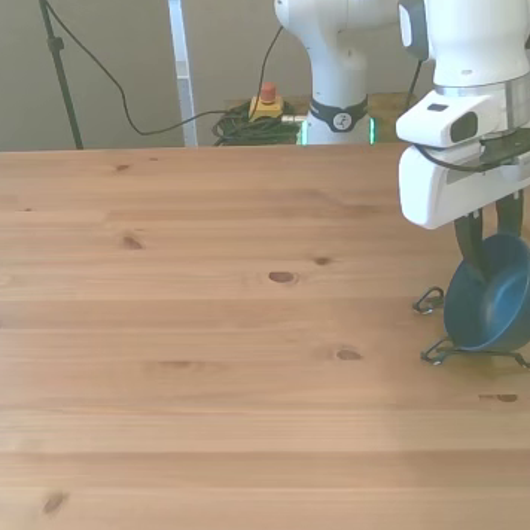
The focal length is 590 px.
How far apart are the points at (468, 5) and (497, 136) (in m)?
0.127
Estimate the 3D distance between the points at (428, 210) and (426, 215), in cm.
0.5
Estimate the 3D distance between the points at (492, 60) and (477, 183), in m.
0.119
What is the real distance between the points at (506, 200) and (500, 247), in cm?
6.0
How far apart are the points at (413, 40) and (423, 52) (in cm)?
1.6
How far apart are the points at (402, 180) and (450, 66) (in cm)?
11.4
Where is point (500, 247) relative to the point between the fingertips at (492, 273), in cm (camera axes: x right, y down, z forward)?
1.1, -2.7, 0.3
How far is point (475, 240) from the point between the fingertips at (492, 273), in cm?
6.4
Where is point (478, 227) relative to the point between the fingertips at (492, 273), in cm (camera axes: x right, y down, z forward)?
-3.0, -5.3, -4.1
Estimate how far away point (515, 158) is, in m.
0.585
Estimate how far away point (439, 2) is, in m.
0.522
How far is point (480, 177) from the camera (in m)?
0.568
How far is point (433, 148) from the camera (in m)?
0.535
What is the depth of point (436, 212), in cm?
55.0
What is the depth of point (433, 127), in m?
0.522
